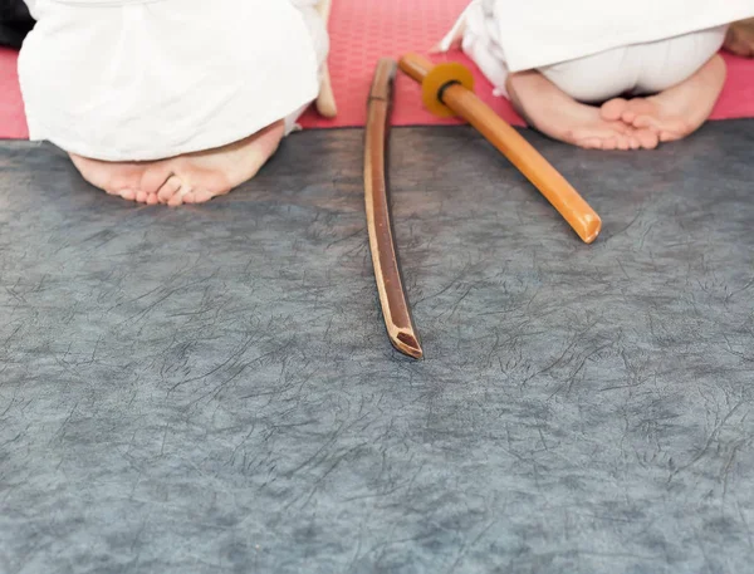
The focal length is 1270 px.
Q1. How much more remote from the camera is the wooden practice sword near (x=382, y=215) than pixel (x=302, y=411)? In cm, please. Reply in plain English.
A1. The wooden practice sword near (x=382, y=215) is farther from the camera than pixel (x=302, y=411) by 34 cm.

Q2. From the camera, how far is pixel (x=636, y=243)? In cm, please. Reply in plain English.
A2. From where the picture was taken, pixel (x=636, y=243) is about 214 cm away.

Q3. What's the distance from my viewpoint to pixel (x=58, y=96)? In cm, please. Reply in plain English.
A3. The depth of pixel (x=58, y=96) is 225 cm.

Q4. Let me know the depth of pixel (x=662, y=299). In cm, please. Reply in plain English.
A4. Pixel (x=662, y=299) has a depth from the camera of 201 cm.

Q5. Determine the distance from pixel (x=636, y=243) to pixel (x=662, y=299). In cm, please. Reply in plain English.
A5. The straight-line distance between pixel (x=636, y=243) and pixel (x=662, y=299) is 16 cm.

